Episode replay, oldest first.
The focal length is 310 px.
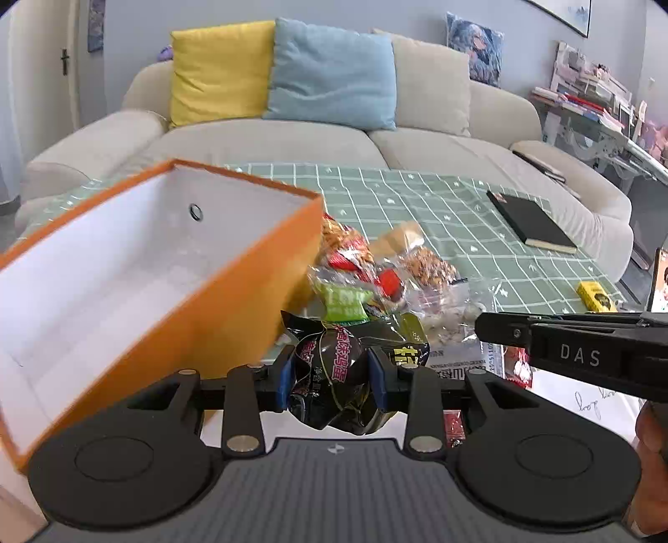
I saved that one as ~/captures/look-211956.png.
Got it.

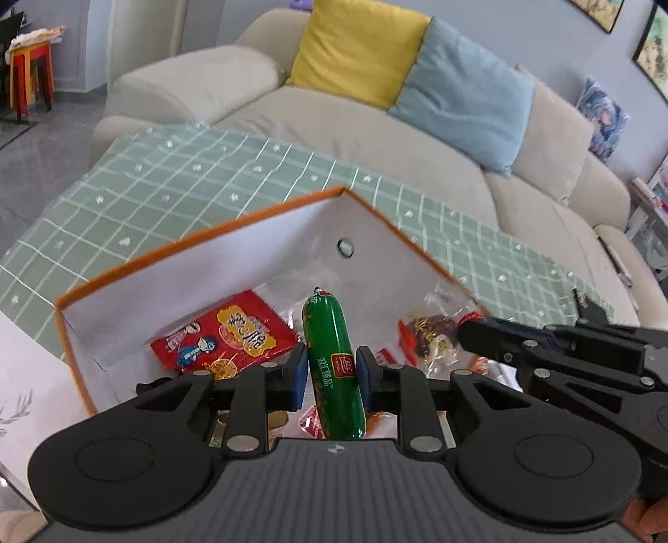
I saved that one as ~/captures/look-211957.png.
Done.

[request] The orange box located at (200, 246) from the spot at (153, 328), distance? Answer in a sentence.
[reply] It's about 9.4 centimeters.
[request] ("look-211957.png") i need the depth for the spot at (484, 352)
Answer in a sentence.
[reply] Its depth is about 14.6 centimeters.
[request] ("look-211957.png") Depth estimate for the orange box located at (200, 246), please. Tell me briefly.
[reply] Maybe 22.4 centimeters.
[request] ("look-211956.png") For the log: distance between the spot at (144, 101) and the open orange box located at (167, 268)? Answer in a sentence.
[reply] It's about 105.8 centimeters.
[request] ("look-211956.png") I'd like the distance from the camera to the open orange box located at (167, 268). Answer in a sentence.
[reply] The open orange box located at (167, 268) sits about 33.8 centimeters away.
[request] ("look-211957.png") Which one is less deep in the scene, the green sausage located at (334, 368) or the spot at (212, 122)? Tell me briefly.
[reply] Closer: the green sausage located at (334, 368)
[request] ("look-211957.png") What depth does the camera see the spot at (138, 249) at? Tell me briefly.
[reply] Somewhere near 32.2 centimeters.
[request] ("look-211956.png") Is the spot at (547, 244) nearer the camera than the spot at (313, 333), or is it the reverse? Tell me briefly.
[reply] the spot at (313, 333)
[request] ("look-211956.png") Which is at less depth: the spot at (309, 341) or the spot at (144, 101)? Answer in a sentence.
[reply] The spot at (309, 341) sits closer.
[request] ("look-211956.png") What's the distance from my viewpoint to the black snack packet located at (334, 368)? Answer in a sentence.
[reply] Its depth is about 12.8 centimeters.
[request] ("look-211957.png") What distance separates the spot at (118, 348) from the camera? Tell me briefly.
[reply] Somewhere near 22.2 centimeters.
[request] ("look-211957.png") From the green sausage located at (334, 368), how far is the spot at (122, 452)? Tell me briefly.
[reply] 9.8 centimeters
